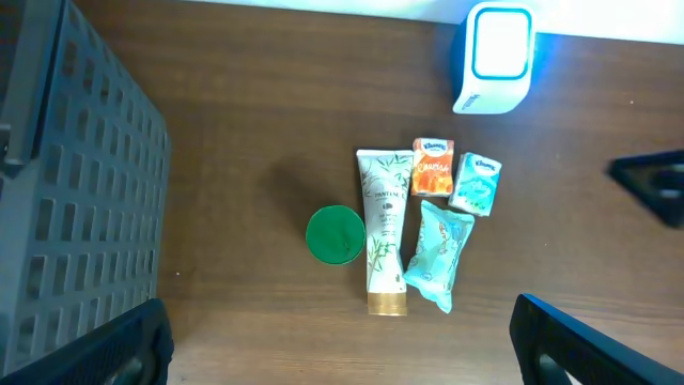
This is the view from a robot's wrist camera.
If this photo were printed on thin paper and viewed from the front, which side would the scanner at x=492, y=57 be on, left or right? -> right
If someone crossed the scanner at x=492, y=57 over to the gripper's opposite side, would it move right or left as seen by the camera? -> left
